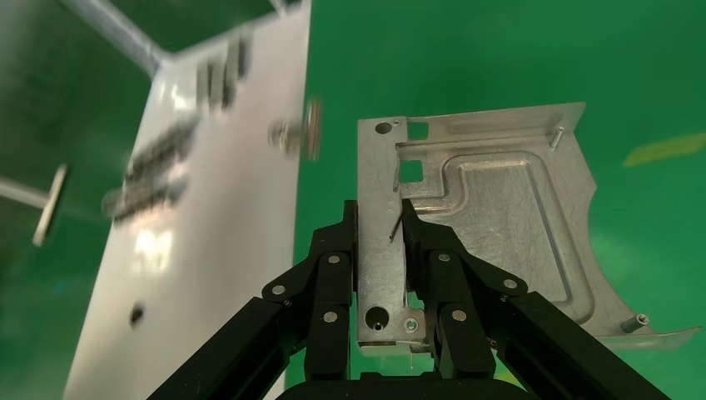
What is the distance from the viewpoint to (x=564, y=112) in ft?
0.63

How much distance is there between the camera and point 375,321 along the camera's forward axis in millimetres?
136

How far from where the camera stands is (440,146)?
8.18 inches
